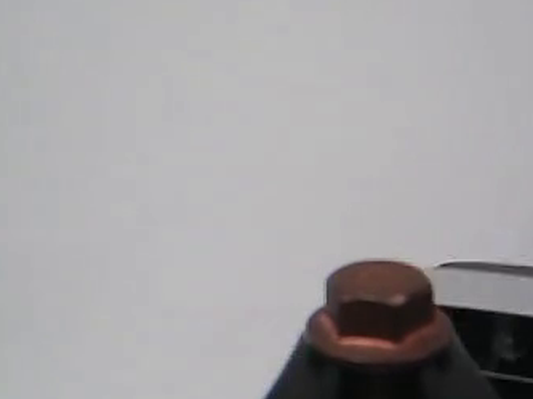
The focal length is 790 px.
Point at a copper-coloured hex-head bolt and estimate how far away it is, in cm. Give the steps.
Location: (378, 316)
Endpoints: (379, 261), (379, 364)
Size in pixels = 364 - 261 = 103 px
True size ≈ 1.3 cm
Depth = focal length × true size / size in pixels = 790 × 1.3 / 103 = 10.0 cm
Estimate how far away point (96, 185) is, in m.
0.70
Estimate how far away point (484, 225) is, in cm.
68.5
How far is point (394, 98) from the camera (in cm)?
68.4
